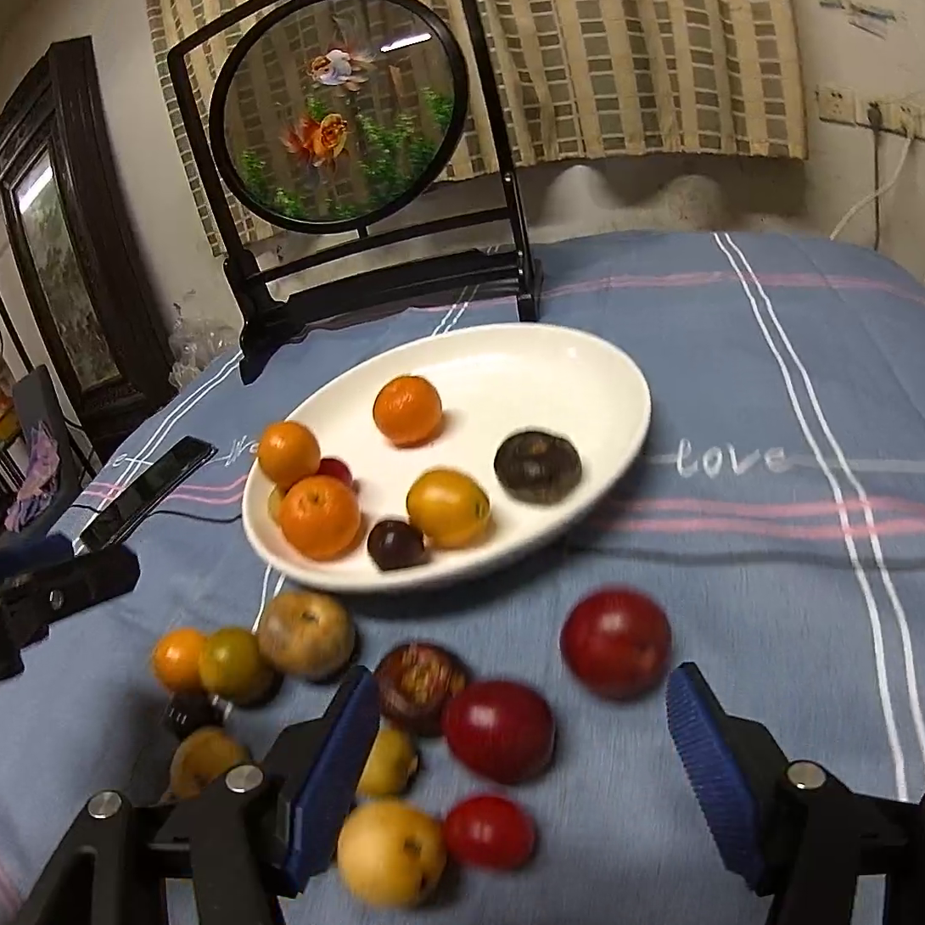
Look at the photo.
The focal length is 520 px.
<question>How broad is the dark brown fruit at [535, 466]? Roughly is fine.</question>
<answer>Approx. 45 mm.</answer>
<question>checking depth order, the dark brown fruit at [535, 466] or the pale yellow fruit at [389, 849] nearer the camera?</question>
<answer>The pale yellow fruit.</answer>
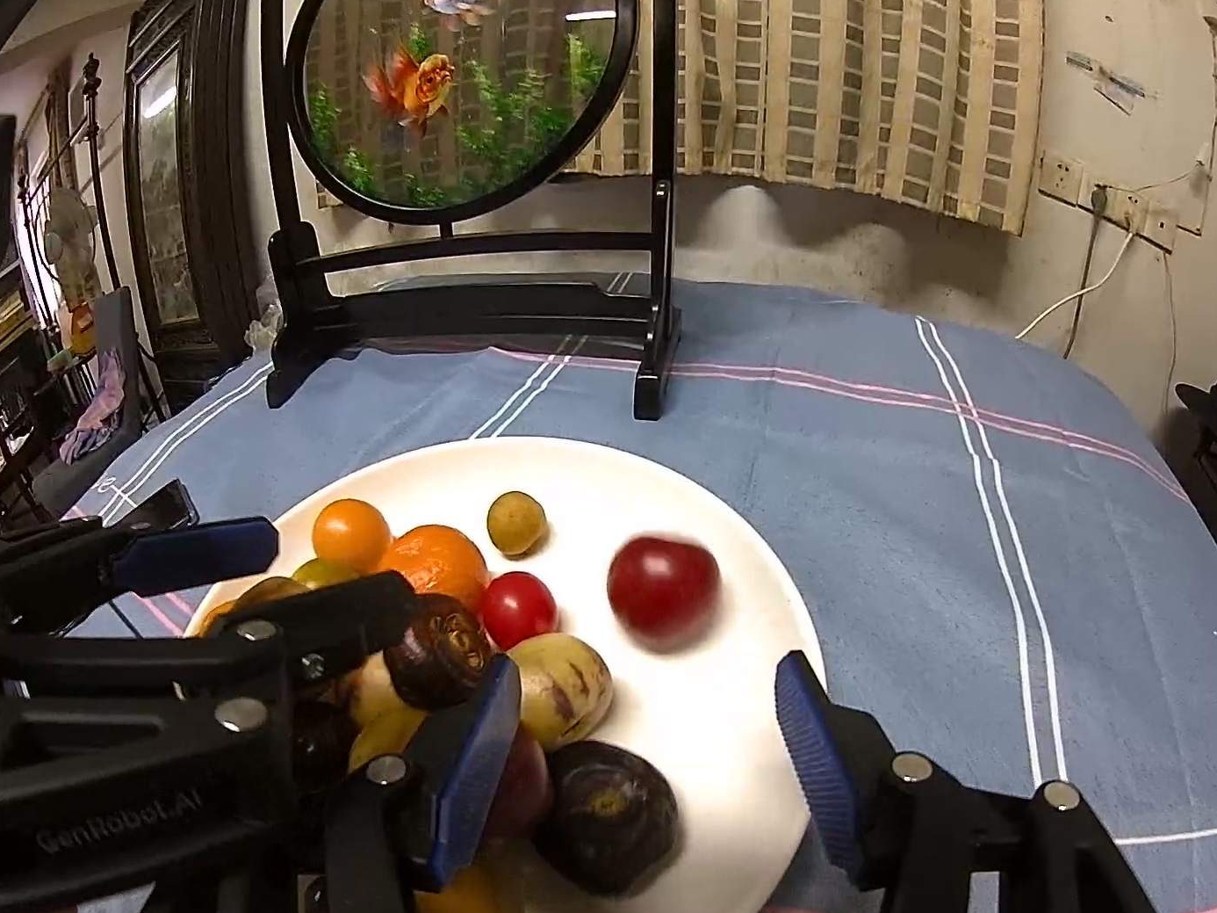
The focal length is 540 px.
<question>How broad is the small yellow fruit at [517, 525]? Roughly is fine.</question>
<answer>Approx. 26 mm.</answer>
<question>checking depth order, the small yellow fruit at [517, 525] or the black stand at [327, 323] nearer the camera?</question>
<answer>The small yellow fruit.</answer>
